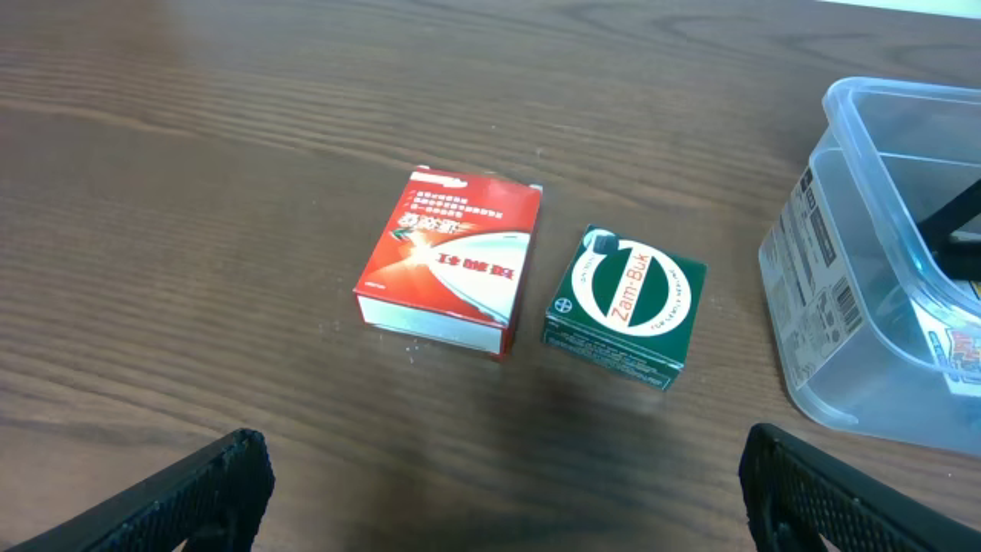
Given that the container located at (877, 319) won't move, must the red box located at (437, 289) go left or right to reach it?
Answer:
right
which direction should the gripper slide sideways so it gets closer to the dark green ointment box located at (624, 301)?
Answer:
right
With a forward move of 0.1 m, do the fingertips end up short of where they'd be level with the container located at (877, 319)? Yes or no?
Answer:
no
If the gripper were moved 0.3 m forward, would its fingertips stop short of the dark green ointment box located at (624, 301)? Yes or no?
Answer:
no
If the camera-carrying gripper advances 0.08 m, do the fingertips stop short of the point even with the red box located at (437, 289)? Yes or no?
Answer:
yes
